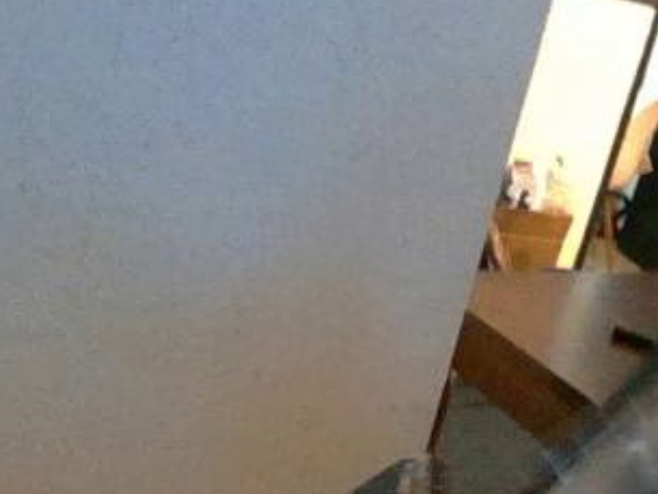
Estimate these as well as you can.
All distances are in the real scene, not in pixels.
Euclidean the spot at (100, 35)–the spot at (74, 128) ... 6.1 cm
depth separation the spot at (508, 14) to the spot at (486, 376) ... 14.3 cm
the spot at (76, 18) z distance from camera ... 56.7 cm
